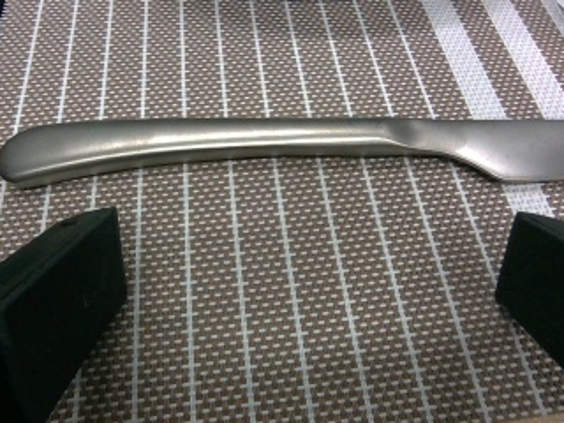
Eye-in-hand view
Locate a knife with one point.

column 316, row 145

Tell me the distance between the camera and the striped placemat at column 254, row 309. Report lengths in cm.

around 9.2 cm

